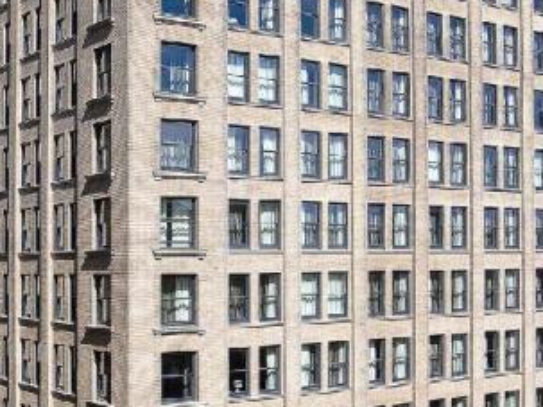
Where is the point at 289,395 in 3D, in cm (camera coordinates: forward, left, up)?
(5120, -81, -866)

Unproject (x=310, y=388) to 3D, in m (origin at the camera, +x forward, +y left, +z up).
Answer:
(52.32, -1.82, -8.53)

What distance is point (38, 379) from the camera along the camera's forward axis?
2212 inches

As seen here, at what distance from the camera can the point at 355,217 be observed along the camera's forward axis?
5391 cm

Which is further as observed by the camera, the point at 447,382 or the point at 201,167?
the point at 447,382

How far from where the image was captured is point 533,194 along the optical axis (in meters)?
61.8

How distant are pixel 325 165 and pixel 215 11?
9.16 metres

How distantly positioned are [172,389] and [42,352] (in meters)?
10.1

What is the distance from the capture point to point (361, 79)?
5417 centimetres

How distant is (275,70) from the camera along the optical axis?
51.4 m

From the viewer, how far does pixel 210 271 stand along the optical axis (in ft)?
160

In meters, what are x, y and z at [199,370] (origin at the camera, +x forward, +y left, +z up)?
(48.31, 3.07, -7.12)

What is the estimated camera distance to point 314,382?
52.5 m

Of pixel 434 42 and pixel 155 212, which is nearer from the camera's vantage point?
pixel 155 212

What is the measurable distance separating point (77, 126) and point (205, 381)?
13.3 meters

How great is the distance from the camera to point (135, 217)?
46.8 metres

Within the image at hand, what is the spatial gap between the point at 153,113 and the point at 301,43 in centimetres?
865

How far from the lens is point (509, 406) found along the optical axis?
199ft

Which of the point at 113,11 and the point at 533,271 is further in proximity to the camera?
the point at 533,271

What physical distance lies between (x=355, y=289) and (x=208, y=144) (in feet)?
35.2

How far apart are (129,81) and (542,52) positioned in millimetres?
26491
